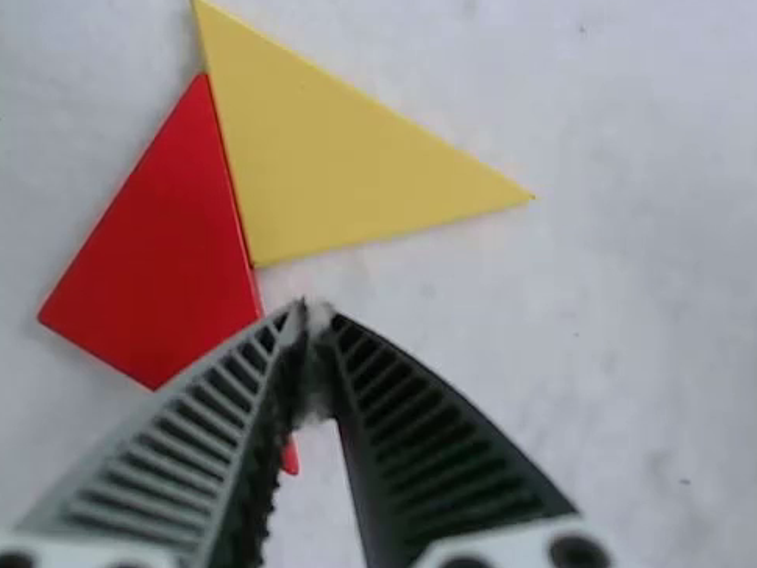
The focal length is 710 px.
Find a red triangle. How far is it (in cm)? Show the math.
Position in the image: (161, 255)
Edges: (117, 194), (255, 286)
Size in pixels = √((255 − 117)² + (286 − 194)²) = 166 px
Actual size ≈ 3.6 cm
Distance = focal length × actual size ÷ size in pixels = 710 × 3.6 ÷ 166 = 15.4 cm
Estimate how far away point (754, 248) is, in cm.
16.2
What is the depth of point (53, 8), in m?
0.166
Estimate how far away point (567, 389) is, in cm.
16.0
